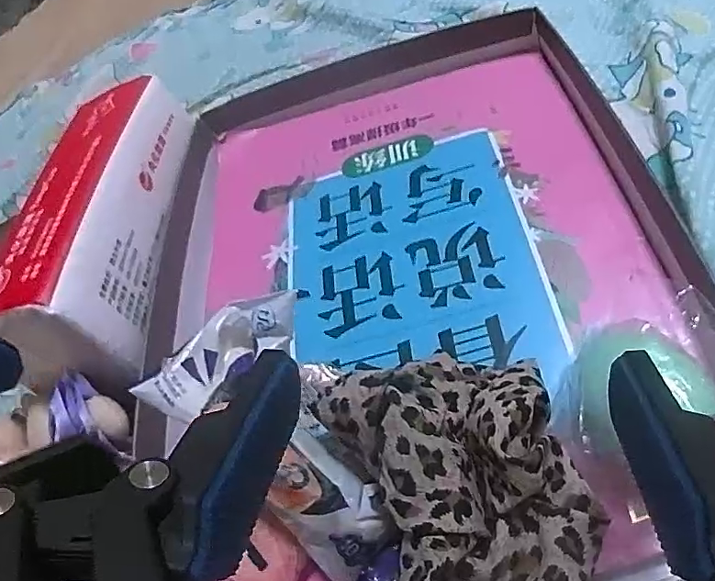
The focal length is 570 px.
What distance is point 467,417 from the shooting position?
0.148 meters

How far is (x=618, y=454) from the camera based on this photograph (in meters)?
0.141

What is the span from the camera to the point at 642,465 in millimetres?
91

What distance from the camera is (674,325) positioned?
7.52 inches

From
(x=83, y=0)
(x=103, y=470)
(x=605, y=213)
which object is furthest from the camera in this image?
(x=83, y=0)

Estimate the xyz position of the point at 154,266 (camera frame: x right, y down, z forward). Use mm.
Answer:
(-103, -9, 275)

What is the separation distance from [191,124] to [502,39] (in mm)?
200

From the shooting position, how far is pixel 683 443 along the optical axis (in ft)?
0.260

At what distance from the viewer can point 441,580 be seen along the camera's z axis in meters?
0.126

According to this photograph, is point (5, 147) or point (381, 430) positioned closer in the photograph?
point (381, 430)

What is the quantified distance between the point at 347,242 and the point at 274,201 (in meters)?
0.060

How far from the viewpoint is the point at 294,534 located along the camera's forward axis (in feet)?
0.566

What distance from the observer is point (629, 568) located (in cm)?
15.2

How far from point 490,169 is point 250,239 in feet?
0.430

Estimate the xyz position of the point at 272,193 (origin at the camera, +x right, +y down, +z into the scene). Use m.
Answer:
(-0.049, -0.053, 0.314)

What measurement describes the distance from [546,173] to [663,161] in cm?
5.7

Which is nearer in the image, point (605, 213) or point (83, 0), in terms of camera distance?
point (605, 213)

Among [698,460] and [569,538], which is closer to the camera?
[698,460]

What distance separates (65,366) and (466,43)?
28.1cm

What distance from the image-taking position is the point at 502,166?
267mm

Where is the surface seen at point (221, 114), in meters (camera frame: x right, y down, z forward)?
(-0.089, -0.108, 0.341)

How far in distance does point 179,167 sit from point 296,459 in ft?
0.681

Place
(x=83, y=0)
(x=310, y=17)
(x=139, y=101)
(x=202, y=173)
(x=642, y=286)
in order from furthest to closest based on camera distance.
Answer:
(x=83, y=0)
(x=310, y=17)
(x=202, y=173)
(x=139, y=101)
(x=642, y=286)
